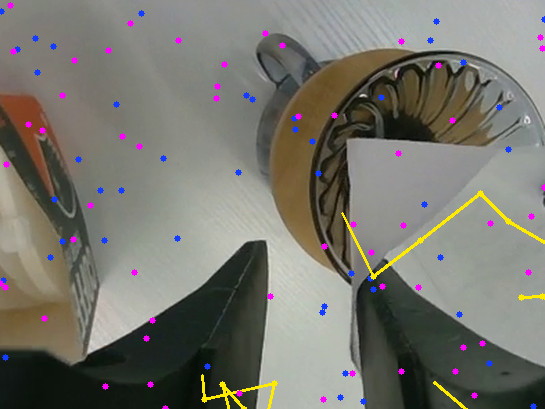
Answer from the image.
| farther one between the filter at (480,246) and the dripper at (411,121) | The dripper |
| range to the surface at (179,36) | 0.35m |
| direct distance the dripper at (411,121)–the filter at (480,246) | 0.10m |
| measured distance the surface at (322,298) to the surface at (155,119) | 0.17m |
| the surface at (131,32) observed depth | 0.34m |
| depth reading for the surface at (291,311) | 0.39m |
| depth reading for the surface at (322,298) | 0.40m |
